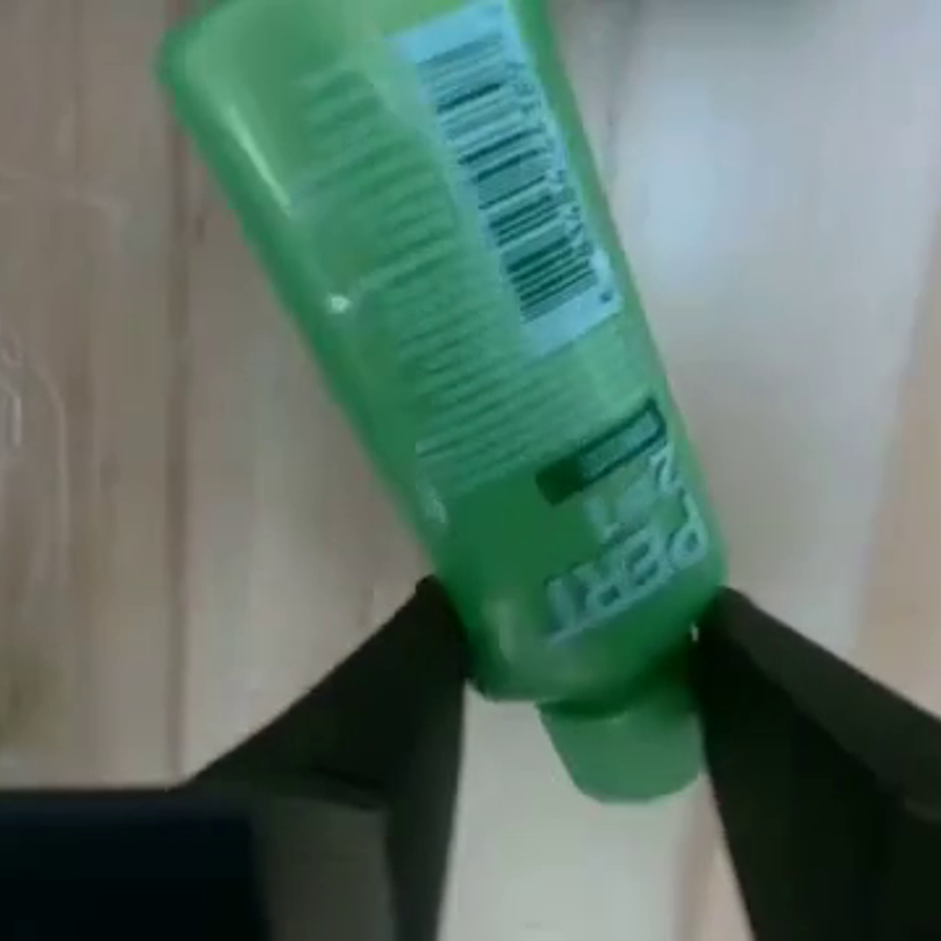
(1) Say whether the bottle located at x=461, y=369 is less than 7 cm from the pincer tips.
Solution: yes
